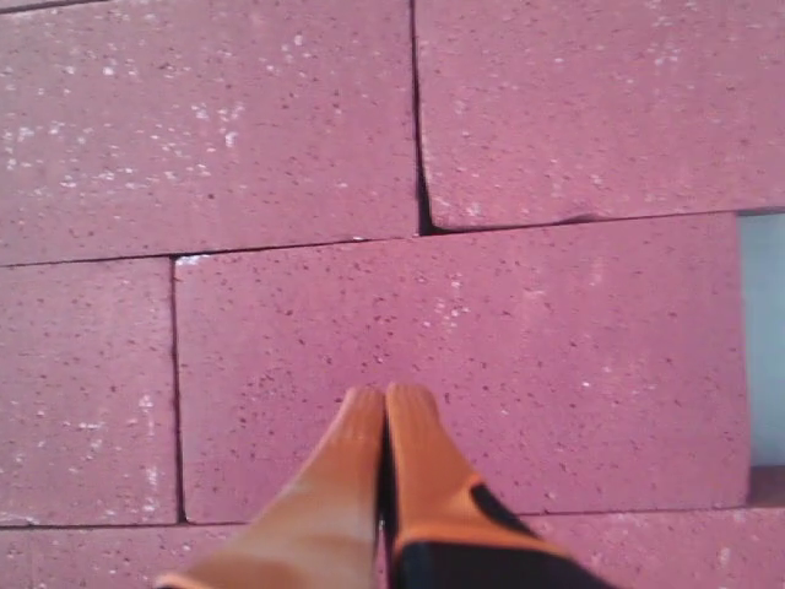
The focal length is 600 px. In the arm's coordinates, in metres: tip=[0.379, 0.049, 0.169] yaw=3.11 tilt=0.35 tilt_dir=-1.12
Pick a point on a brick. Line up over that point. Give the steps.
Brick: pixel (466, 368)
Where the gripper would land: (437, 328)
Offset right in the picture ≈ 0.014 m
Offset up in the picture ≈ -0.017 m
Picture right, in the arm's axes = (cos(yaw), sin(yaw)) = (cos(3.11), sin(3.11)) = (-1.000, 0.032)
Picture up, in the arm's axes = (-sin(yaw), cos(yaw)) = (-0.032, -1.000)
Move = offset right × picture right + offset up × picture up = 0.014 × (-1.000, 0.032) + (-0.017) × (-0.032, -1.000) = (-0.013, 0.017) m
Target = tip + move = (0.379, 0.049) + (-0.013, 0.017) = (0.366, 0.066) m
Distance to move = √((-0.013)² + 0.017²) = 0.021 m
Lined up before moving (within 0.02 m)? 0.021 ≥ 0.02, so no
